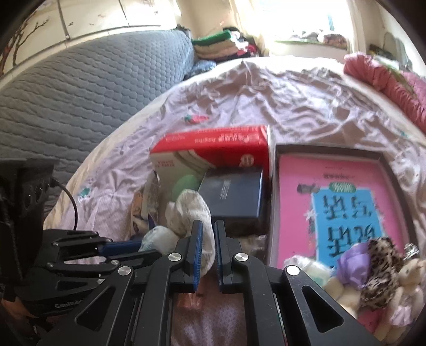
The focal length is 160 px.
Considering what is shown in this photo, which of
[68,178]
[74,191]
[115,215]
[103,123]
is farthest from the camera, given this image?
[103,123]

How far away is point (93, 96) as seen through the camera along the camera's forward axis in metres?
0.520

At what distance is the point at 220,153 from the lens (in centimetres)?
20.3

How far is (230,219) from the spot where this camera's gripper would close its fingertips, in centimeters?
3.0

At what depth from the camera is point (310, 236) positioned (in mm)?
161

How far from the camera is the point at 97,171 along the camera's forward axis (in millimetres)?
394

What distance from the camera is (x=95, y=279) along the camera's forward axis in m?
0.081

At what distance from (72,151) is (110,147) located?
18.3 cm

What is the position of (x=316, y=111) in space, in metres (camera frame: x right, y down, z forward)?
(0.289, -0.192, 0.346)

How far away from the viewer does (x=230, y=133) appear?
8.68 inches

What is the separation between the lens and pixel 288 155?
0.804 feet

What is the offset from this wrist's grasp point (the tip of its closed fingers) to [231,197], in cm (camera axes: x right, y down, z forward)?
(2.1, -2.0, 3.9)

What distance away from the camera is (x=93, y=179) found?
376mm

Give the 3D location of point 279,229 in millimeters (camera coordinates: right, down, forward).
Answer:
(84, 57, 180)

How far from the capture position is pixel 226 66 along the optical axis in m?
1.154

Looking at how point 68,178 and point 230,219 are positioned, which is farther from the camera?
point 68,178

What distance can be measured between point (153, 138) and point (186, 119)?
112 millimetres

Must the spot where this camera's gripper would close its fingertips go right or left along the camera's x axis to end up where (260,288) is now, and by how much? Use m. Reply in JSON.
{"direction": "right", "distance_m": 0.021}

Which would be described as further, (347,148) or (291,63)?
(291,63)

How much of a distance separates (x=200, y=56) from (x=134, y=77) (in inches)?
42.72

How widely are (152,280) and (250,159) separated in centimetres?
16.6

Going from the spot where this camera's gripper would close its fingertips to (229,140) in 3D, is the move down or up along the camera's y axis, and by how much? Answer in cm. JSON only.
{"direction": "up", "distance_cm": 8.9}

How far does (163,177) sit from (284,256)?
0.681ft

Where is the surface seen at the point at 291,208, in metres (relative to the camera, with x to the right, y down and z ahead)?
(0.105, 0.035, 0.194)

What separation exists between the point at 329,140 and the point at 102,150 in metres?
0.658

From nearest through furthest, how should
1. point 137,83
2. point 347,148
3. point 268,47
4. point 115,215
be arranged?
point 347,148 → point 115,215 → point 137,83 → point 268,47

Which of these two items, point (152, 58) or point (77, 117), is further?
point (152, 58)
